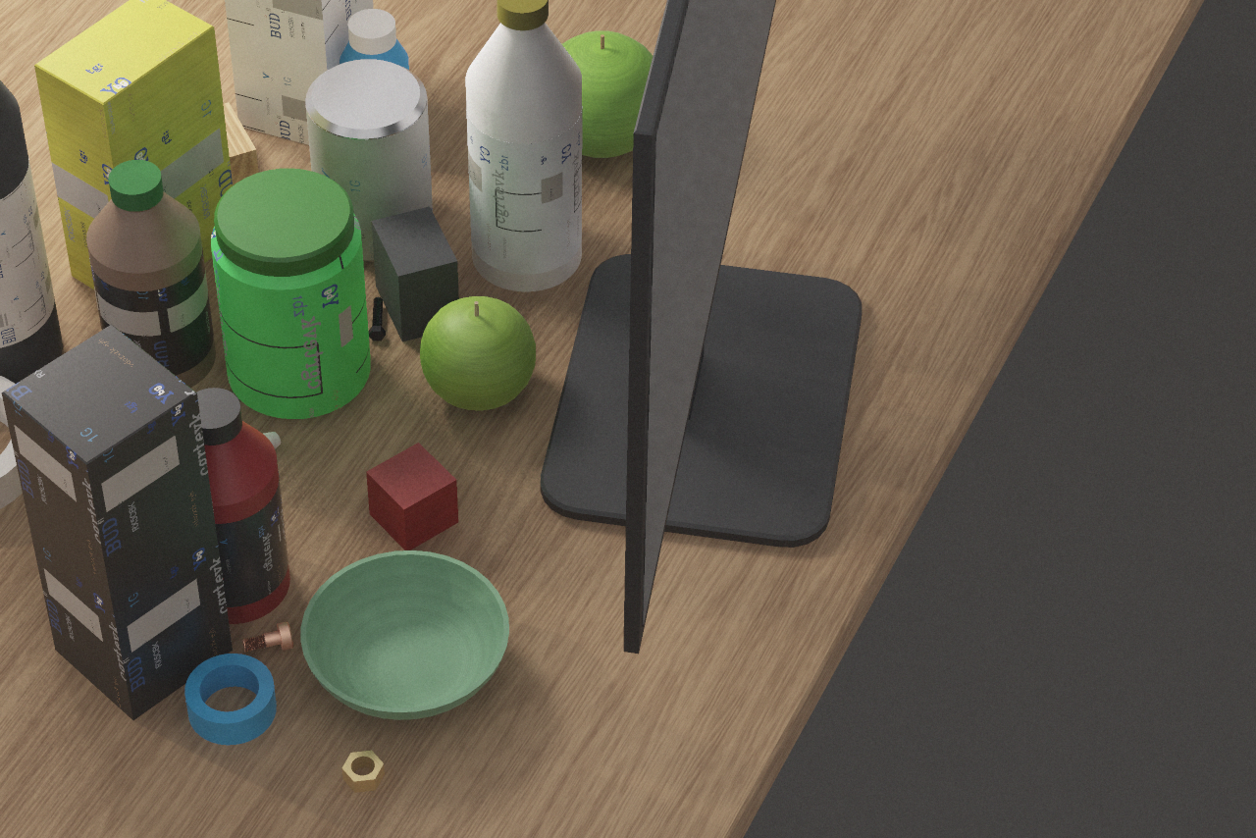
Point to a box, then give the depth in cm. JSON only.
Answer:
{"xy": [121, 518], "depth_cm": 145.1}

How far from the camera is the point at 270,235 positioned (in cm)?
162.9

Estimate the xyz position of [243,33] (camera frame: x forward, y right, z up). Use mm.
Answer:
(1832, -245, 246)

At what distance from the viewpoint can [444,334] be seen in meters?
1.682

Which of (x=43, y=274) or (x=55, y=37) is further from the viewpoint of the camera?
(x=55, y=37)

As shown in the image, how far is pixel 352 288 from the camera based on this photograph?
1659mm

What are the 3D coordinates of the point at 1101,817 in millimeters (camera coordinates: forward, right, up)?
(2642, 436, -367)

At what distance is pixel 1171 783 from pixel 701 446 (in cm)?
113.2

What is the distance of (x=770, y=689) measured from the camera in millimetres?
1578

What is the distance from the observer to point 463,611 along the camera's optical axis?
159.7cm

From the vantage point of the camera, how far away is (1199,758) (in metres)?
2.691

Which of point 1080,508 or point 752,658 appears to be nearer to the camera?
point 752,658

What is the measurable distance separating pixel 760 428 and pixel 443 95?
0.372m

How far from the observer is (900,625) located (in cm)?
279.6

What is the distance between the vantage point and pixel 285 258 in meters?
1.617

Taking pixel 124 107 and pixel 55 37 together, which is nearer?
pixel 124 107

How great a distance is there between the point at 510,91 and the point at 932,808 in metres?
1.164

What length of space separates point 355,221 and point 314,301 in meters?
0.058
